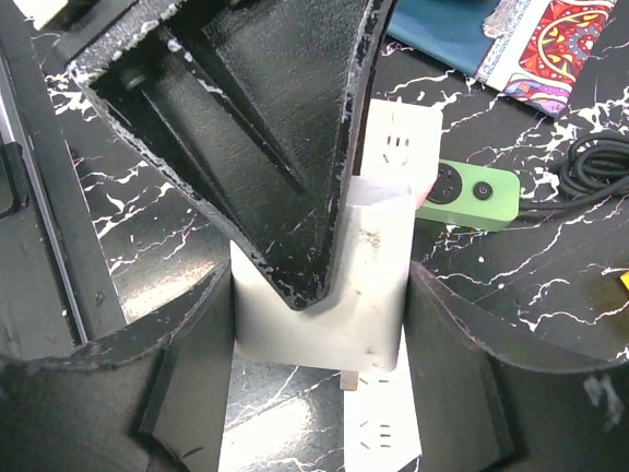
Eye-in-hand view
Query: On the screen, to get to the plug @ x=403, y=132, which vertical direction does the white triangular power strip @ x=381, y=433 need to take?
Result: up
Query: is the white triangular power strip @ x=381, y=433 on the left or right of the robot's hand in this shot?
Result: right
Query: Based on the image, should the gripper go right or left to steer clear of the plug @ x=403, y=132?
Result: left
